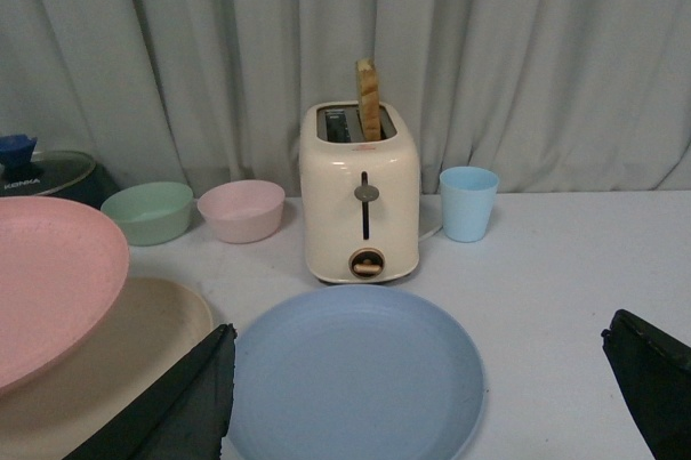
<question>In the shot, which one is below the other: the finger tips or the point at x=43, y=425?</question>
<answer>the point at x=43, y=425</answer>
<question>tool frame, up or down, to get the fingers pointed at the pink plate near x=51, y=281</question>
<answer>down</answer>
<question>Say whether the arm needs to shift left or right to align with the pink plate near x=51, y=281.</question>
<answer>left</answer>
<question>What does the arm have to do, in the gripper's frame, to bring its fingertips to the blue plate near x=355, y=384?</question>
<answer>left: 1.8 centimeters, down: 25.5 centimeters, forward: 20.2 centimeters</answer>
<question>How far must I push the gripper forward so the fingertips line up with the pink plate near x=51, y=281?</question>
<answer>24.3 centimeters</answer>
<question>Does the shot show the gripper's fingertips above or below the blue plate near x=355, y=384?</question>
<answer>above</answer>
